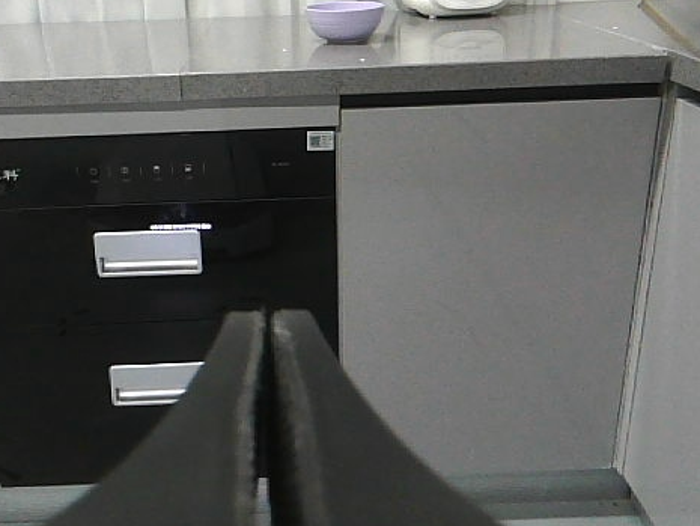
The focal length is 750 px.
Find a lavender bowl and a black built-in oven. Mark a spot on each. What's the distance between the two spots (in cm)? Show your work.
Lavender bowl: at (346, 21), depth ≈ 121.5 cm
Black built-in oven: at (109, 249), depth ≈ 117.7 cm
Difference across the image ≈ 52.0 cm
Depth difference = 121.5 − 117.7 = 3.8 cm
Straight-line distance = √(difference across the image² + depth difference²) = √(52.0² + 3.8²) = 52.1 cm
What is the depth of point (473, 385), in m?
1.260
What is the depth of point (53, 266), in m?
1.186
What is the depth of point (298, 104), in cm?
109.1
